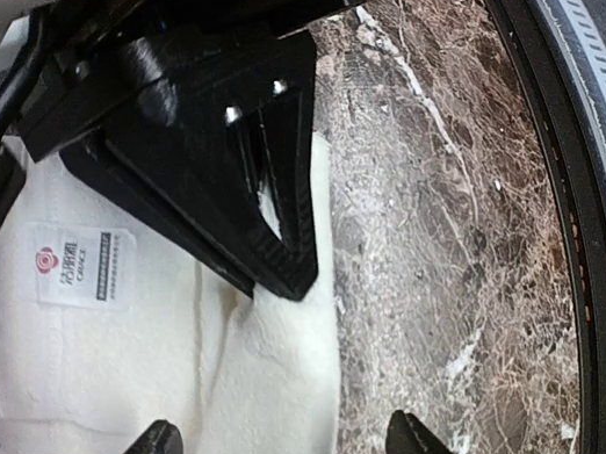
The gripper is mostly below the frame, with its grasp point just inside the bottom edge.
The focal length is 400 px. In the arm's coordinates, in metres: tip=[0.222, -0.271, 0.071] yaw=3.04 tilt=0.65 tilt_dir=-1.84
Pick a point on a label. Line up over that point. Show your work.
Label: at (74, 266)
Where the gripper would land: (277, 420)
Gap right in the image ≈ -0.076 m
Gap up in the image ≈ 0.050 m
Image right, in the arm's axes = (cos(yaw), sin(yaw)) = (cos(3.04), sin(3.04)) = (-0.995, 0.101)
Image up, in the arm's axes = (-sin(yaw), cos(yaw)) = (-0.101, -0.995)
Move = gap right · image right + gap up · image up = -0.076 · (-0.995, 0.101) + 0.050 · (-0.101, -0.995) = (0.071, -0.057) m
Goal = tip + move = (0.222, -0.271) + (0.071, -0.057) = (0.293, -0.328) m
Distance to move = √(0.071² + (-0.057)²) = 0.091 m
Lined up to begin with (within 0.02 m)? 0.091 ≥ 0.02, so no
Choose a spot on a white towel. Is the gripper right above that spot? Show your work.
White towel: at (80, 370)
Where the gripper would land: (277, 420)
Gap right in the image ≈ -0.074 m
Gap up in the image ≈ 0.009 m
Image right, in the arm's axes = (cos(yaw), sin(yaw)) = (cos(3.04), sin(3.04)) = (-0.995, 0.101)
Image up, in the arm's axes = (-sin(yaw), cos(yaw)) = (-0.101, -0.995)
Move = gap right · image right + gap up · image up = -0.074 · (-0.995, 0.101) + 0.009 · (-0.101, -0.995) = (0.073, -0.016) m
Goal = tip + move = (0.222, -0.271) + (0.073, -0.016) = (0.295, -0.287) m
Distance to move = √(0.073² + (-0.016)²) = 0.075 m
Lined up (within 0.02 m)? 0.075 ≥ 0.02, so no
